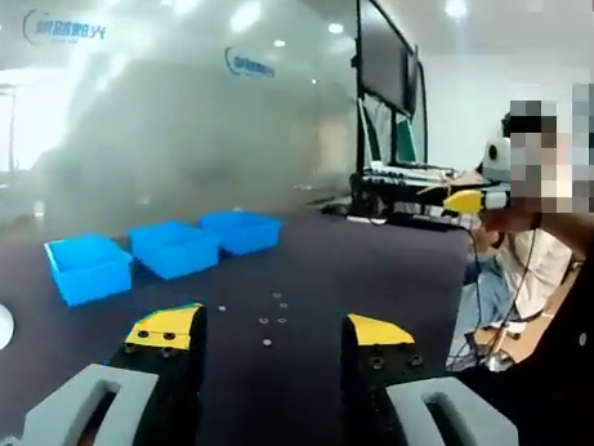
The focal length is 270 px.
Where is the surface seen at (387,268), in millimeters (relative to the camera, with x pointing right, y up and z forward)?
(158, -82, 459)

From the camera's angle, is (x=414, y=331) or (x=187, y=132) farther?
(x=187, y=132)

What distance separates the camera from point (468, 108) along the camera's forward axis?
9.354 feet

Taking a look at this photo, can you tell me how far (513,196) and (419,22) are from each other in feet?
9.40

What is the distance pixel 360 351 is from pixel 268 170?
3.178ft

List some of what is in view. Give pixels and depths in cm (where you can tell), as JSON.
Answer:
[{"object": "dark table", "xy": [374, 271], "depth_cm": 45.4}, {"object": "seated person", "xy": [545, 262]}]

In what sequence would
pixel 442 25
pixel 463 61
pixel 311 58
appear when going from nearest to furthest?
pixel 311 58
pixel 442 25
pixel 463 61

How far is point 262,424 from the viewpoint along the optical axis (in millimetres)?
164

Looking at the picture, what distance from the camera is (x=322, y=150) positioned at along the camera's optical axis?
129.7 centimetres

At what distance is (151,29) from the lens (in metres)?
0.52

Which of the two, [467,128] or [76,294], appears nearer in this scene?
[76,294]

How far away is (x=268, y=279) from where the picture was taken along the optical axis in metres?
0.43

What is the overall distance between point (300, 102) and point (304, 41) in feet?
1.01

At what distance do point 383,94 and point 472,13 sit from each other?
7.403ft

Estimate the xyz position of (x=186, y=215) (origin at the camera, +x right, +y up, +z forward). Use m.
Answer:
(-0.324, 0.017, 0.759)

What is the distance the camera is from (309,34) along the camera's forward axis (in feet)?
3.51

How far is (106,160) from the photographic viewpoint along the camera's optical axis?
0.53 m

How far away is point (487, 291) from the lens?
80.9 centimetres
